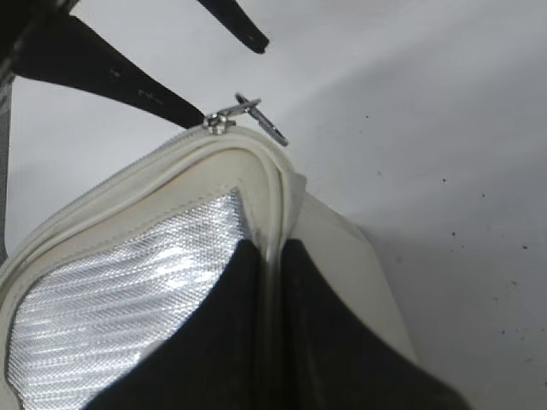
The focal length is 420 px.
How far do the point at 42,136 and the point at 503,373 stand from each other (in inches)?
15.55

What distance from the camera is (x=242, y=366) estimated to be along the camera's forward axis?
2.59 inches

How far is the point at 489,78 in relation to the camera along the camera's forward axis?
8.94 inches

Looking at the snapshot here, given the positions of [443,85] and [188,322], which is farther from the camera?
[443,85]

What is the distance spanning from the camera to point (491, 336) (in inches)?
7.56

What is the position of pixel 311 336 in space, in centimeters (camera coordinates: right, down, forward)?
(0.6, 2.6, 7.4)

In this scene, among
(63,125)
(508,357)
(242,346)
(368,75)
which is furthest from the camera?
(63,125)

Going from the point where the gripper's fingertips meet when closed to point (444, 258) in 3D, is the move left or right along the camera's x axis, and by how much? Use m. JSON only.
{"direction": "right", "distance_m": 0.085}

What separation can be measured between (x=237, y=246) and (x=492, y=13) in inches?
8.41

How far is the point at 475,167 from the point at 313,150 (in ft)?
0.300

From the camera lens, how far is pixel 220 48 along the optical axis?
0.321 metres

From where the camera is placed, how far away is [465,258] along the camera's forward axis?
206 millimetres

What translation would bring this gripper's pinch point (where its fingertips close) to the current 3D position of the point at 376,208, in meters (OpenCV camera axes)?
(0.057, -0.015, 0.111)

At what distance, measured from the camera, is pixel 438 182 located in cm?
22.2

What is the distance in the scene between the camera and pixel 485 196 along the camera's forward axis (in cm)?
21.0

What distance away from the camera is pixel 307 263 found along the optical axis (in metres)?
0.102

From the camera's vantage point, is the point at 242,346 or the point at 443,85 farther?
the point at 443,85

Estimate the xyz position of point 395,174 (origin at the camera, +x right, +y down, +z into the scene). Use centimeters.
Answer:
(6.7, -0.8, 23.3)

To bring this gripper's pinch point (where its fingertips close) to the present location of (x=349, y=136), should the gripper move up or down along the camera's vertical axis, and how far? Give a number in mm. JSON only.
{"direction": "up", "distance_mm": 58}

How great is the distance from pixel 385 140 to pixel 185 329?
0.190 meters

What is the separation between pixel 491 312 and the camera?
195mm

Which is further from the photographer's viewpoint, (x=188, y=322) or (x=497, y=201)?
(x=497, y=201)

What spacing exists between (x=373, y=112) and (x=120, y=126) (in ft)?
0.686

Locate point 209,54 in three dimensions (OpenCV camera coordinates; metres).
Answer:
(-0.051, -0.104, 0.325)

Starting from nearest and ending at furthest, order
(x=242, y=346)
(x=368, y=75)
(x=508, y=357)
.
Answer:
(x=242, y=346)
(x=508, y=357)
(x=368, y=75)

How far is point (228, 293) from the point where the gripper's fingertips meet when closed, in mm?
33
